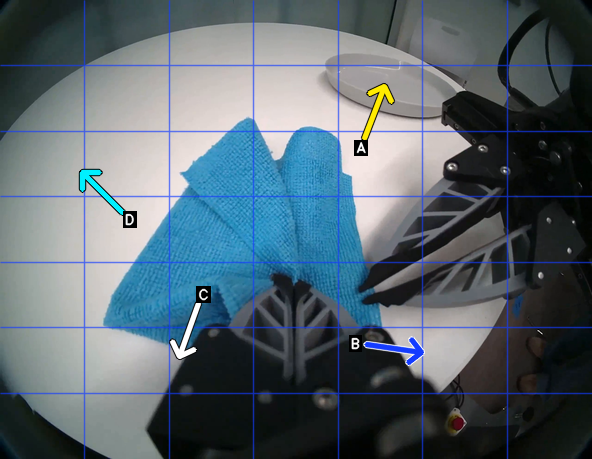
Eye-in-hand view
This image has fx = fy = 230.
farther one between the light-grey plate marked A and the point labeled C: the light-grey plate marked A
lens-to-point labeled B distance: 10.3 cm
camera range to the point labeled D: 17.0 cm
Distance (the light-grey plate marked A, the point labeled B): 33.3 cm
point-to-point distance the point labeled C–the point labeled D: 19.0 cm
